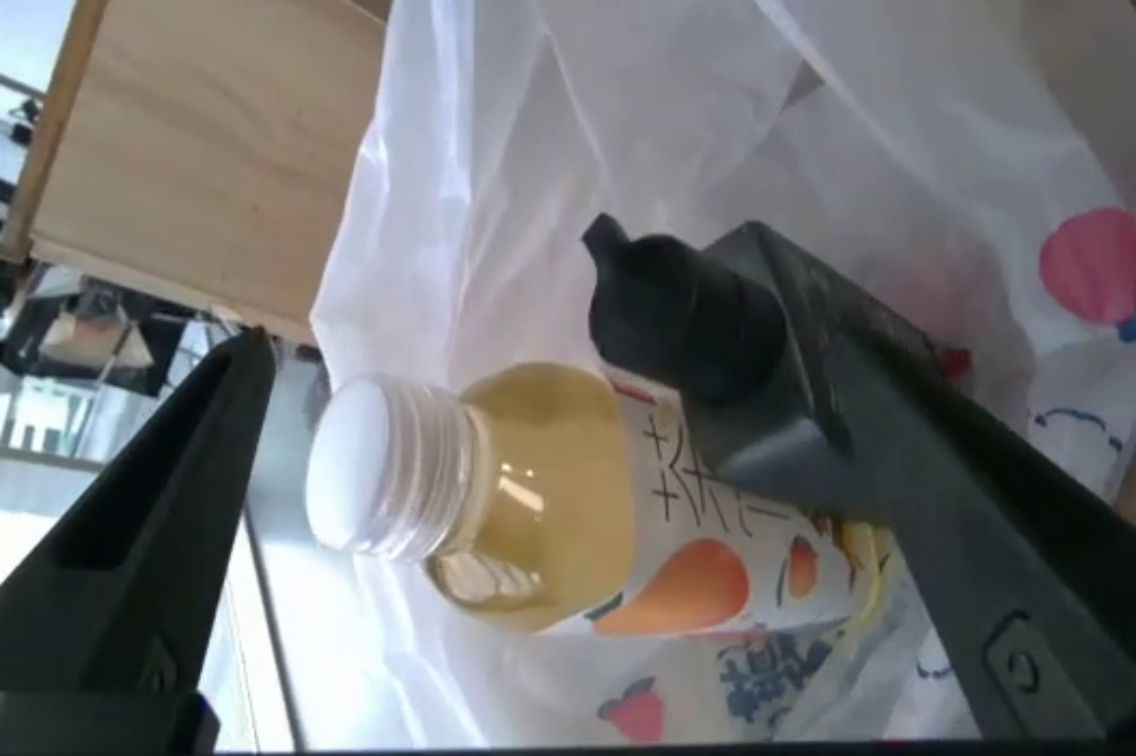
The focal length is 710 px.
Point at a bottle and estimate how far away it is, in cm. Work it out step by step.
Location: (527, 483)
Edges: (588, 631), (595, 375)
Apparent size = sqrt((595 - 588)**2 + (631 - 375)**2) = 256 px
Real size ~ 6.1 cm
Distance from the camera = focal length * real size / apparent size = 710 * 6.1 / 256 = 16.9 cm
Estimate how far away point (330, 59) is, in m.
0.498
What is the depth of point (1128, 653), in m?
0.064
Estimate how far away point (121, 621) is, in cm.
7.4
